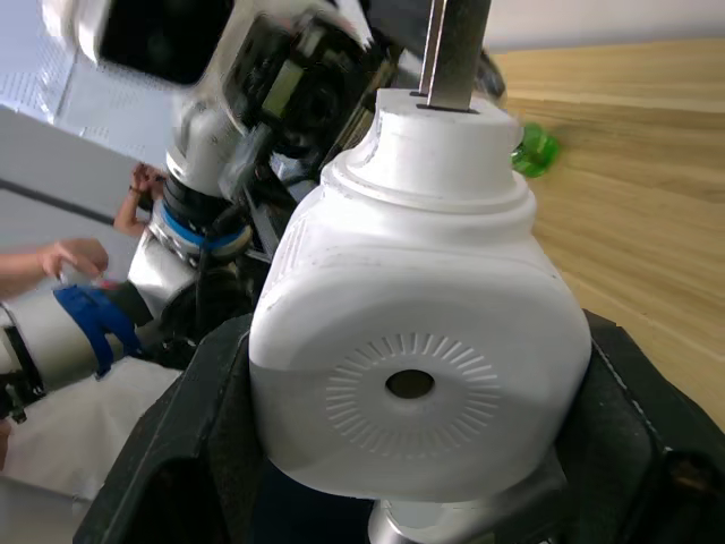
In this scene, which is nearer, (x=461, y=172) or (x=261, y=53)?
(x=461, y=172)

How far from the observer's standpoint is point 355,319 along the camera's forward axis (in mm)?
66

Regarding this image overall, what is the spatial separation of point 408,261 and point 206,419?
36mm

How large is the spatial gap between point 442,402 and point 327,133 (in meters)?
0.123

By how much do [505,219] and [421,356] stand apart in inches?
1.00

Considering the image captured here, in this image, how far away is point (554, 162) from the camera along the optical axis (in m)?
0.404

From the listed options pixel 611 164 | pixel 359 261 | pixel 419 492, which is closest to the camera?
pixel 359 261

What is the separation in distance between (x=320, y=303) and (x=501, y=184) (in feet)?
0.111

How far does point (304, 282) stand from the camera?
65 mm

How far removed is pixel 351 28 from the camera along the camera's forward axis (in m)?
0.156

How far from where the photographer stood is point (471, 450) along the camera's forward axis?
0.082 meters

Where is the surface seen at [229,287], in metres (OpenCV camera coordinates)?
(-0.097, 0.011, 0.319)

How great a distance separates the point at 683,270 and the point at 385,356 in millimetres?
293

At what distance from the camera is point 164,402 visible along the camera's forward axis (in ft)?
0.216

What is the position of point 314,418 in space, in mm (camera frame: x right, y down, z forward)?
(-9, 26, 78)

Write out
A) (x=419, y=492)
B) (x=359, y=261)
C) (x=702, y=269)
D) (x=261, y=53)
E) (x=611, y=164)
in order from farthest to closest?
(x=611, y=164) → (x=702, y=269) → (x=261, y=53) → (x=419, y=492) → (x=359, y=261)

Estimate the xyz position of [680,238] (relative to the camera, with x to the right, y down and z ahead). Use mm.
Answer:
(211, -23, 290)

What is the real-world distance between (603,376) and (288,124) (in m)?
0.134

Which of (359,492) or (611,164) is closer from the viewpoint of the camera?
(359,492)

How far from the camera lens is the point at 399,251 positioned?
65mm

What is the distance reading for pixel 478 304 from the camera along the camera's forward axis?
0.214 feet

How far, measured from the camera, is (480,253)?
0.219 feet

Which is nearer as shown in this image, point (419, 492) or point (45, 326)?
point (419, 492)
